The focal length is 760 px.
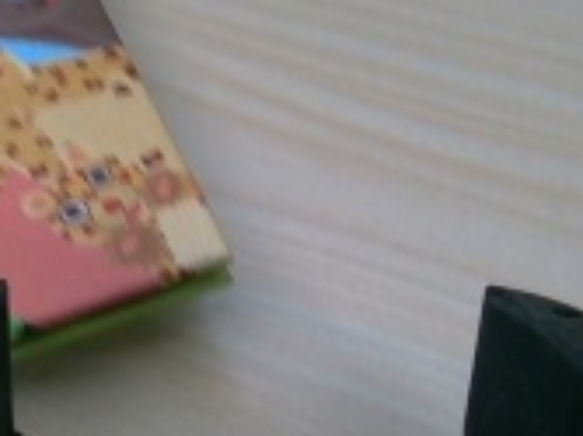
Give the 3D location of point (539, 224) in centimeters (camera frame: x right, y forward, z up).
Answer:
(5.1, 17.1, -0.2)

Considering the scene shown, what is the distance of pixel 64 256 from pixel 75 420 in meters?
0.035

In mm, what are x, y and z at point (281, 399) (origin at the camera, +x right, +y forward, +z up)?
(-2, 143, -34)

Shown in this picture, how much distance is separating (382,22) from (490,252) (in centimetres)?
7.4

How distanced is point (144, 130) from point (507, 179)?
83mm

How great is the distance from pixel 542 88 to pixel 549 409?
12.6 centimetres

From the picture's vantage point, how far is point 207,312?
0.503 feet

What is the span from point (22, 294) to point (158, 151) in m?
0.037

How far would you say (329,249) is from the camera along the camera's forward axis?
0.164 metres

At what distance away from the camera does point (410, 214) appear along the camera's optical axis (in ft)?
0.561

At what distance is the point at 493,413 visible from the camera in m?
0.096

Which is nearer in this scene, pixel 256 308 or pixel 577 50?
pixel 256 308

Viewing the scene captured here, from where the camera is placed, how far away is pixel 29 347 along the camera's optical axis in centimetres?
11.9

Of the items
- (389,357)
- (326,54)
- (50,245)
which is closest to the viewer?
(50,245)

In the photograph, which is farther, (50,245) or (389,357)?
(389,357)

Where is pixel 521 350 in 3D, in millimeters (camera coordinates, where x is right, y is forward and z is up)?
(26, 90, -15)

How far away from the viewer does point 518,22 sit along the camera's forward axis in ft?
0.688

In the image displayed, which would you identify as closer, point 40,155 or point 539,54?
point 40,155

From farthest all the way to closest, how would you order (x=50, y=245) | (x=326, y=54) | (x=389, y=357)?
(x=326, y=54), (x=389, y=357), (x=50, y=245)

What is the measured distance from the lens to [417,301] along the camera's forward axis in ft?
0.518

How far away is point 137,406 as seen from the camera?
140 millimetres

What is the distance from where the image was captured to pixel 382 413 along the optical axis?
0.143 meters

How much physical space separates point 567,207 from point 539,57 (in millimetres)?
47
